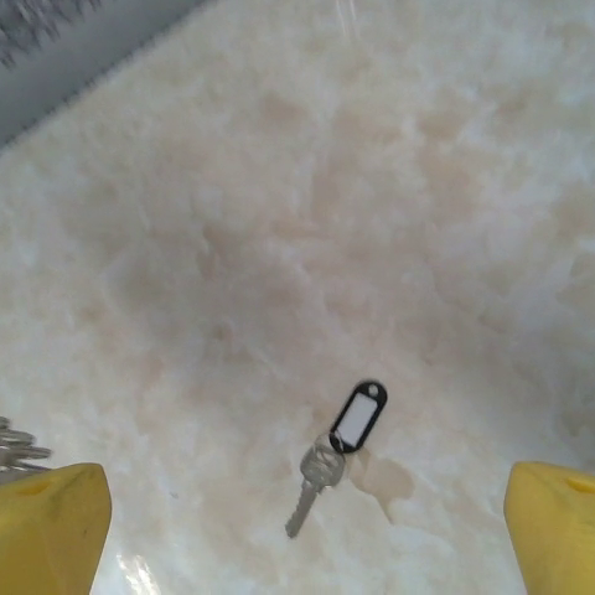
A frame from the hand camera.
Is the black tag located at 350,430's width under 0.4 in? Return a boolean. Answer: False
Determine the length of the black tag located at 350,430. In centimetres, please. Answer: 4.9 cm.
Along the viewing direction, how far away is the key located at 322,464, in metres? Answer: 0.290 m.
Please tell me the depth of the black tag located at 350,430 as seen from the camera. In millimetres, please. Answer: 294 mm.
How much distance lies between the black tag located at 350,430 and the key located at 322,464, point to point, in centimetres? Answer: 2.5 cm.
